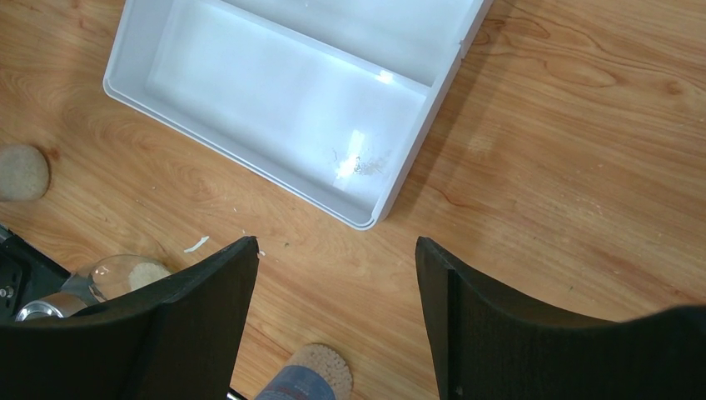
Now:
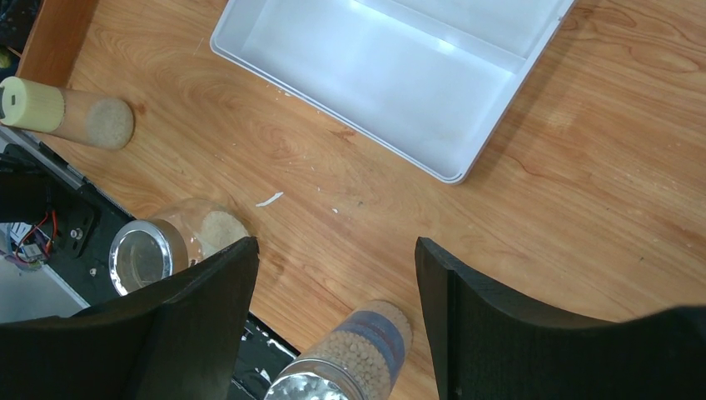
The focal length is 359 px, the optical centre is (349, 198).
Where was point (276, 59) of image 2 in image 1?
[183, 93]
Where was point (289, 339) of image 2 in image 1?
[234, 386]
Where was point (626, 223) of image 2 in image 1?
[554, 252]
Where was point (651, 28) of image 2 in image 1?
[565, 39]
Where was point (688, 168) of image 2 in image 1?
[611, 191]
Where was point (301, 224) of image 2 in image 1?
hidden
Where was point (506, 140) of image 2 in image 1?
[427, 169]
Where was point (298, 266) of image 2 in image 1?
hidden
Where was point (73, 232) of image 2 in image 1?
[2, 290]
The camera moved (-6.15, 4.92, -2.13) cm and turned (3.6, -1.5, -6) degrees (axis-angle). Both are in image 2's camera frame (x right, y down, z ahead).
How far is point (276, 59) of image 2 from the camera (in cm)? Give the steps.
Same point in image 1: (183, 93)
Lens distortion: small
Without the rotation = (183, 93) rotated by (-3.6, 1.5, 6) degrees = (207, 102)
Parallax in x = 207 − 276 = -69 px
Pixels from centre = 207 − 349 = -142 px
Depth = (focal length × move right − pixels from centre × move ahead) / parallax = (359 × (-6.15) − (-142) × (-2.13)) / (-69) = (-2207.85 − 302.46) / (-69) = -2510.31 / (-69) = 36.4 cm
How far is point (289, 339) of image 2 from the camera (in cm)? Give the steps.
Same point in image 1: (234, 386)
Lens distortion: small
Without the rotation = (234, 386) rotated by (-3.6, 1.5, 6) degrees = (220, 401)
Parallax in x = 220 − 289 = -69 px
Pixels from centre = 220 − 349 = -129 px
Depth = (focal length × move right − pixels from centre × move ahead) / parallax = (359 × (-6.15) − (-129) × (-2.13)) / (-69) = (-2207.85 − 274.77) / (-69) = -2482.62 / (-69) = 36.0 cm
